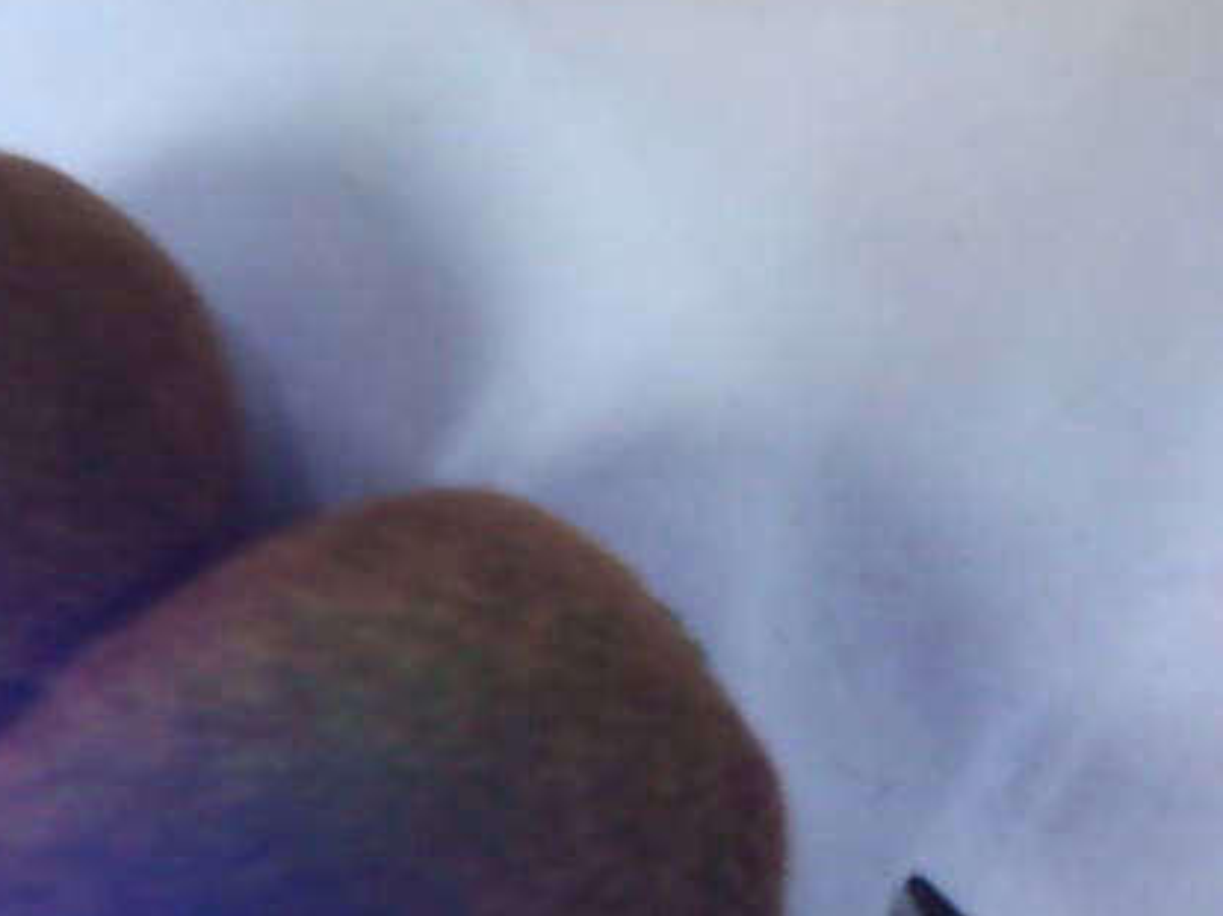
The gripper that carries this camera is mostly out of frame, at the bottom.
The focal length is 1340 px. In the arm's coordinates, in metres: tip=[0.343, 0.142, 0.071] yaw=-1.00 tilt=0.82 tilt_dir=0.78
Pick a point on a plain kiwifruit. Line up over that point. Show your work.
Plain kiwifruit: pixel (364, 831)
Going straight down, the gripper lands at: (373, 902)
Offset right in the picture ≈ 0.001 m
Offset up in the picture ≈ 0.005 m
Picture right, in the arm's axes = (cos(yaw), sin(yaw)) = (cos(-1.00), sin(-1.00)) = (0.540, -0.841)
Picture up, in the arm's axes = (-sin(yaw), cos(yaw)) = (0.841, 0.540)
Move = offset right × picture right + offset up × picture up = 0.001 × (0.540, -0.841) + 0.005 × (0.841, 0.540) = (0.005, 0.002) m
Goal = tip + move = (0.343, 0.142) + (0.005, 0.002) = (0.348, 0.144) m
Distance to move = √(0.005² + 0.002²) = 0.005 m
Lined up before moving (within 0.02 m)? 0.005 < 0.02, so yes
